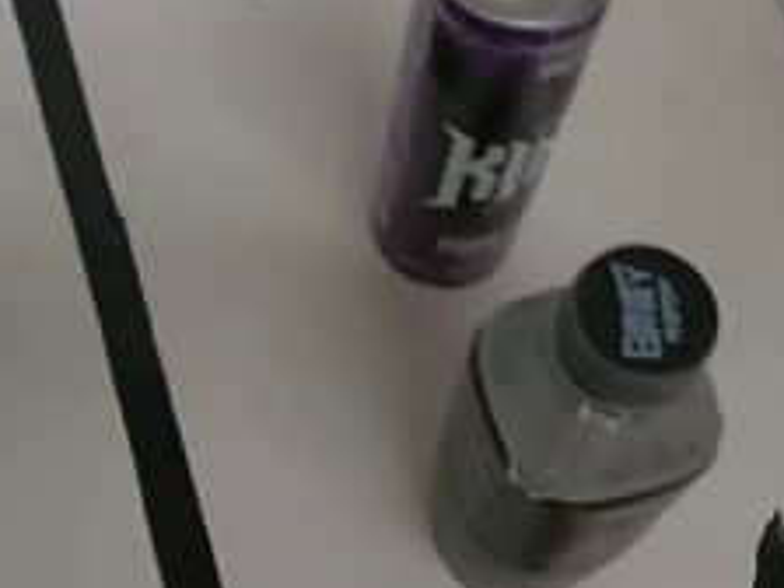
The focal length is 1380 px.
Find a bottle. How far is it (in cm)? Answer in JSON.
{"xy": [586, 418], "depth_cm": 36.6}
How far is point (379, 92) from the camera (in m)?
0.564
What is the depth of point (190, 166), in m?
0.540
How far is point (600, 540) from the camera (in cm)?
41.9
